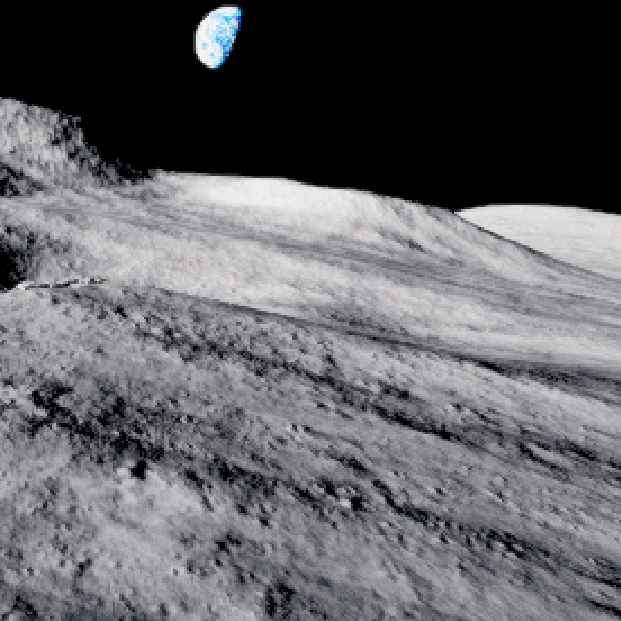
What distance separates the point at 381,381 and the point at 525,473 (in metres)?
13.5

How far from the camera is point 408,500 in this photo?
20611mm

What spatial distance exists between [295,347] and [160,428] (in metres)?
21.7

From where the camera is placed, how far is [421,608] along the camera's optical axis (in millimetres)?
14234

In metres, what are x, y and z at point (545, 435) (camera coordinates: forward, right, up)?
(34.04, 9.66, -5.37)

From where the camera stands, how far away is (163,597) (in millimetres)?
12409

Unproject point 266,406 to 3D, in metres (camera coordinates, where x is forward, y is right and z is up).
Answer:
(29.88, -2.05, -3.94)

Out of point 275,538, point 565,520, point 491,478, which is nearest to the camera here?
point 275,538

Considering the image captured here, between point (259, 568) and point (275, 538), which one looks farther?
point (275, 538)

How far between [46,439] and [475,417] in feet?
69.7

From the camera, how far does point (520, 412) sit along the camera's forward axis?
38.0 metres

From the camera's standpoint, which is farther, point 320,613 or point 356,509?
point 356,509

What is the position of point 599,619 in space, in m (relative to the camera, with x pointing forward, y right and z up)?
(15.45, 5.27, -5.90)

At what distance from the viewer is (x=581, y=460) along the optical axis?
3065 cm

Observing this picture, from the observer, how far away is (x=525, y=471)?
2684cm

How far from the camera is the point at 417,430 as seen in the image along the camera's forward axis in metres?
30.3

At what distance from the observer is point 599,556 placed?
1927 centimetres

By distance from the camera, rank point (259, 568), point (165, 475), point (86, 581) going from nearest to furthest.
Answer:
1. point (86, 581)
2. point (259, 568)
3. point (165, 475)

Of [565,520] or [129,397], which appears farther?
[129,397]

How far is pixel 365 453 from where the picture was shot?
82.1 ft

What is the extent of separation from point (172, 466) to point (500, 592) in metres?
8.49

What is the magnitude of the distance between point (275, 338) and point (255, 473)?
26289 millimetres

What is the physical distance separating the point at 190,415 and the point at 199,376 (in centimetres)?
684
